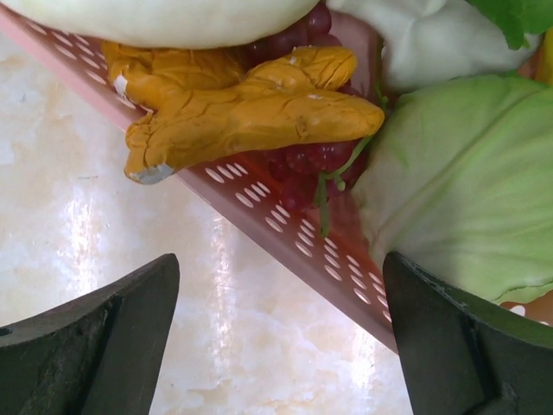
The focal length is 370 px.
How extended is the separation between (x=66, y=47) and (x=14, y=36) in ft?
0.05

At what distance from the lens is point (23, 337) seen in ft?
0.23

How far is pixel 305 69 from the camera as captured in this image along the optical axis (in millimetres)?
129

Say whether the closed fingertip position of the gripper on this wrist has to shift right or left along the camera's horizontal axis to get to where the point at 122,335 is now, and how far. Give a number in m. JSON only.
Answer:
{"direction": "left", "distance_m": 0.041}

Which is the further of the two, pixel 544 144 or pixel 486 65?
pixel 486 65

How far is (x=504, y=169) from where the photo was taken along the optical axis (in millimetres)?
111

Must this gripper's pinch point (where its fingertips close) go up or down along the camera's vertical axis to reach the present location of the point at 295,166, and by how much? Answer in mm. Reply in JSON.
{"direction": "up", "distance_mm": 38}

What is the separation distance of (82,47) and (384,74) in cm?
12.2

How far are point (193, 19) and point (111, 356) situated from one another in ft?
0.33

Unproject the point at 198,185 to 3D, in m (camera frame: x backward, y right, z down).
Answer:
(-0.130, -0.027, -0.008)

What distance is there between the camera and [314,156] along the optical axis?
144 mm

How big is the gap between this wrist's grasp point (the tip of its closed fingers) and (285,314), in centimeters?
8.4

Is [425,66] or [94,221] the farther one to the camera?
[94,221]

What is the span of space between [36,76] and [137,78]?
0.13 meters

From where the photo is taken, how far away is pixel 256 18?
4.73 inches

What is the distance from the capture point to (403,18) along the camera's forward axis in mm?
136

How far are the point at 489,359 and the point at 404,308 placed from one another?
0.165ft

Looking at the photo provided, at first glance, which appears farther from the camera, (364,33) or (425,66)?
(364,33)

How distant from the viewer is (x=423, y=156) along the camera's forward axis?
12.3 centimetres

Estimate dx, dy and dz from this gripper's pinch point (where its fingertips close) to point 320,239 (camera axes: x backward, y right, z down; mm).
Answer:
(-16, 18, -7)

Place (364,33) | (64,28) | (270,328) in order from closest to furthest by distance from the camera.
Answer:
(64,28)
(364,33)
(270,328)

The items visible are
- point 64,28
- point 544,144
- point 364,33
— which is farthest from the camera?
point 364,33

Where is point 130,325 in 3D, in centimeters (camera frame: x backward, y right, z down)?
(-10.3, -4.0, 3.2)

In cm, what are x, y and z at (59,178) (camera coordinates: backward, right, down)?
(-22.5, -12.9, -1.7)

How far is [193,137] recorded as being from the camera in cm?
11.4

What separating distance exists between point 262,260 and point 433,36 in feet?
0.47

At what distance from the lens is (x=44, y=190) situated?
227mm
